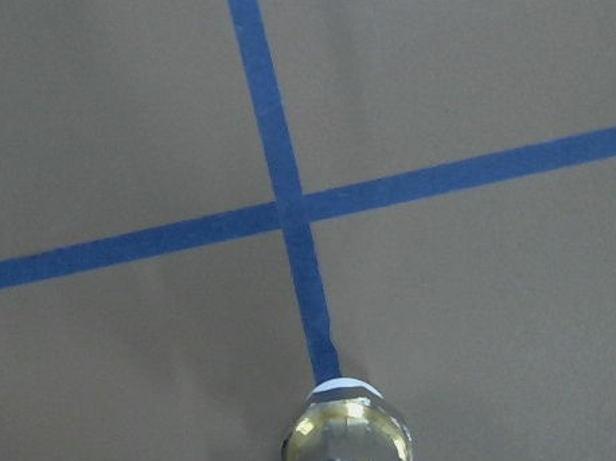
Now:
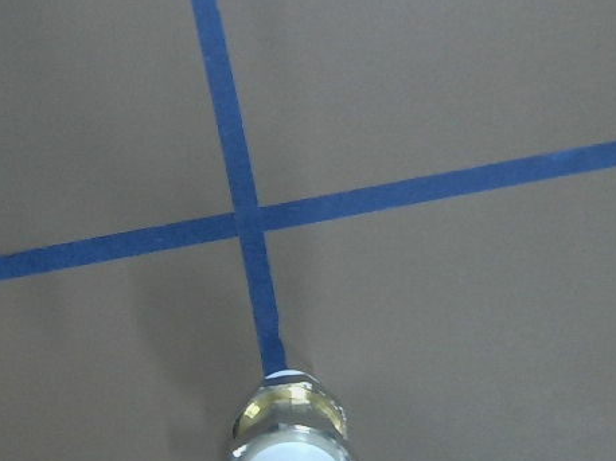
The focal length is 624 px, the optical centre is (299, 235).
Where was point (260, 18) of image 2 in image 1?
out of view
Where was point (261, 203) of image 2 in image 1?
[306, 190]
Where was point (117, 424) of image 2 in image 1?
[153, 441]
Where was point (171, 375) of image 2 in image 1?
[211, 386]
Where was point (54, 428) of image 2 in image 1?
[84, 446]
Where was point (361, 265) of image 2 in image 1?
[422, 257]
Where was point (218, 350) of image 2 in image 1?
[262, 357]
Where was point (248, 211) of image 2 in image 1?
[291, 200]
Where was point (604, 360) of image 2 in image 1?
out of view
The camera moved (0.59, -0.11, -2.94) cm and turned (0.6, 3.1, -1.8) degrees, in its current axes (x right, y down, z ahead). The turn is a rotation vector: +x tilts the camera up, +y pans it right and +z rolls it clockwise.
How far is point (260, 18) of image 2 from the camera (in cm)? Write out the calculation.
In image 1: out of view, so can't triangulate
Estimated depth ≈ 24.0 cm
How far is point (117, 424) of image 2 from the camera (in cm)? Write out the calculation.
In image 1: (153, 441)
Lens distortion: small
With the camera's turn undone = (153, 441) rotated by (-0.6, -3.1, 1.8) degrees = (110, 446)
Shift in y = 446 − 424 = 22 px
Pixels from centre = 446 − 235 = 211 px
Depth = (focal length × move down − pixels from centre × move ahead) / shift = (624 × (-0.11) − 211 × (-2.94)) / 22 = (-68.64 − (-620.34)) / 22 = 551.7 / 22 = 25.1 cm
